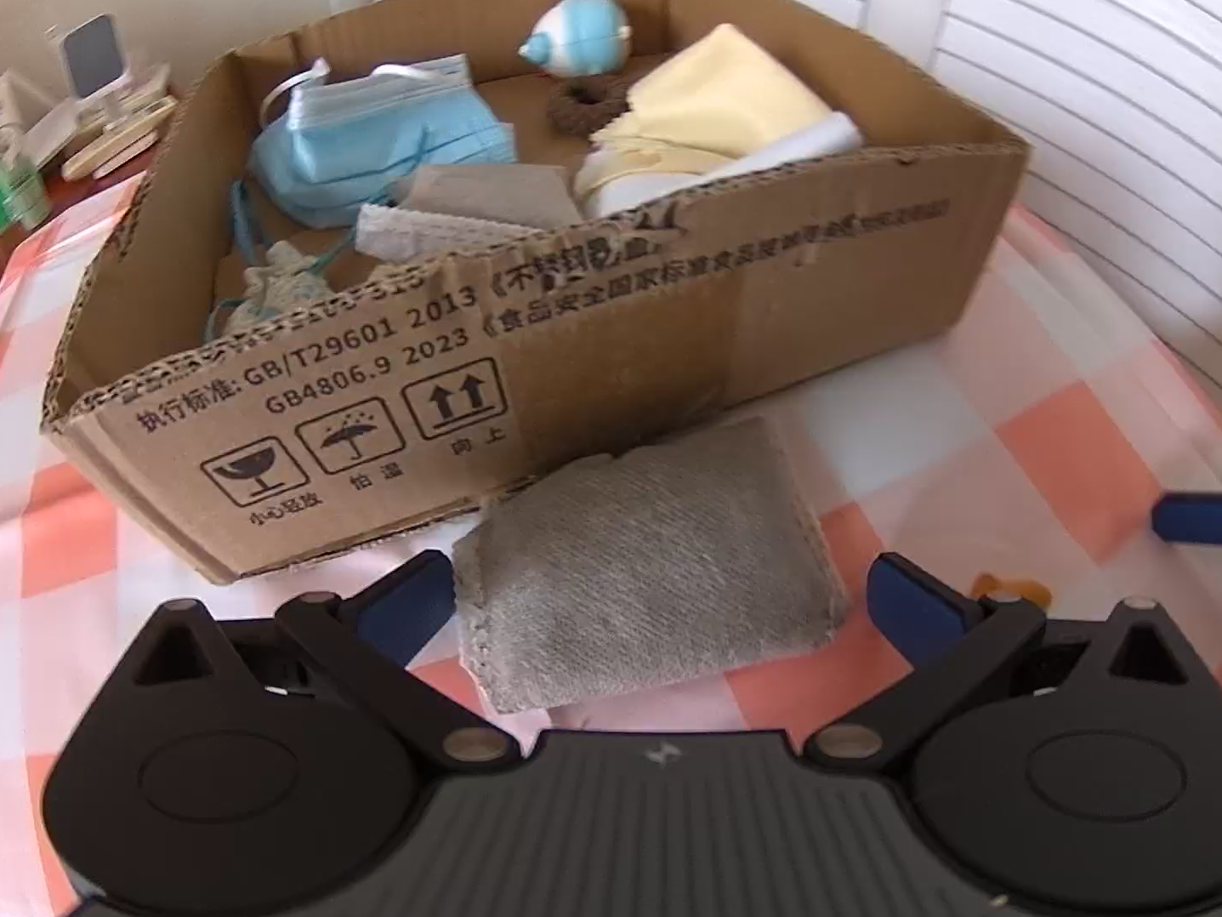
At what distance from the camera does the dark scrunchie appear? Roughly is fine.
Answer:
Looks like 25 centimetres.
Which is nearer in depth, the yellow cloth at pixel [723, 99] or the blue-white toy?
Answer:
The yellow cloth.
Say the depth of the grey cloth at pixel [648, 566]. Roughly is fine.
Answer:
It's 14 centimetres away.
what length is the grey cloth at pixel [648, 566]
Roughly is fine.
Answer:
Maybe 9 centimetres.
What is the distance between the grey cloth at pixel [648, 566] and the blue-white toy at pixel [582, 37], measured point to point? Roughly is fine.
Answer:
They're about 25 centimetres apart.
